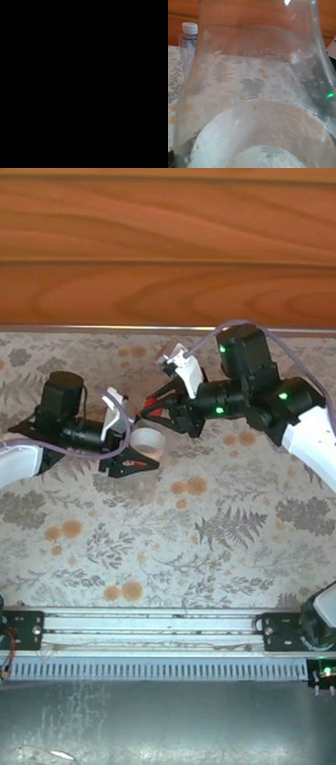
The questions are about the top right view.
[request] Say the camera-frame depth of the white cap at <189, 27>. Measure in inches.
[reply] ~12.3 in
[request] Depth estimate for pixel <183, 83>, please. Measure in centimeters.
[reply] ~42.7 cm
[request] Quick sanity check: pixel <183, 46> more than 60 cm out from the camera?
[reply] no
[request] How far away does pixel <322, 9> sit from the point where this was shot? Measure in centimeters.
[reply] ~57.6 cm
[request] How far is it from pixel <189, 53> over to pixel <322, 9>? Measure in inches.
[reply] ~22.6 in
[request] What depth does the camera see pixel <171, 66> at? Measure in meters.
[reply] ~0.489 m
